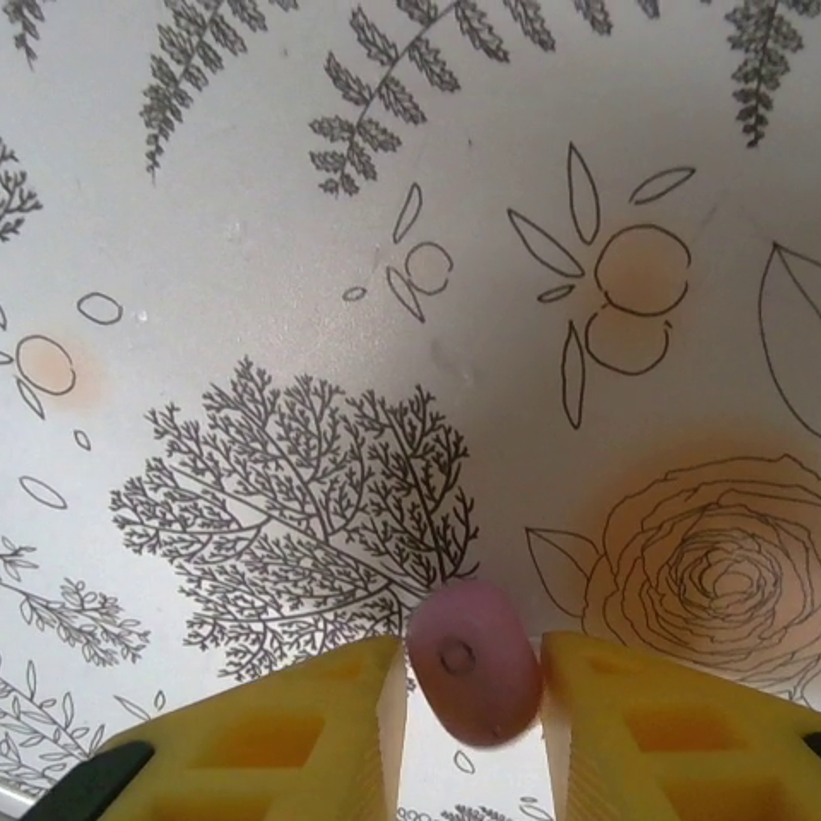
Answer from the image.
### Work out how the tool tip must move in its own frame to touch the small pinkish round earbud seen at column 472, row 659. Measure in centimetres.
Left: 0.0 cm, up: 0.6 cm, back: 0.5 cm.

